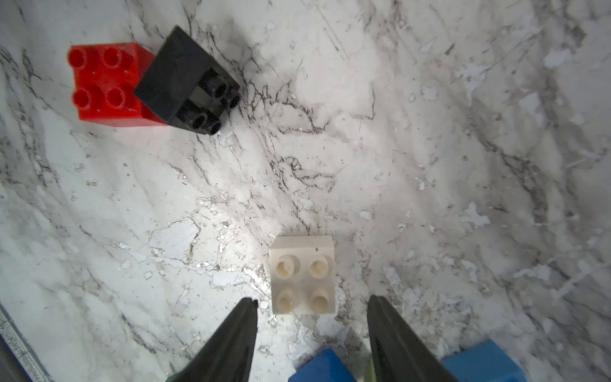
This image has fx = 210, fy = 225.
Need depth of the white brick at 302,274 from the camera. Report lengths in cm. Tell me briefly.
Depth: 11.8 cm.

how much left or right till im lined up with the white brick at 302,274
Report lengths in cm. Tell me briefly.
About 0.3 cm to the left.

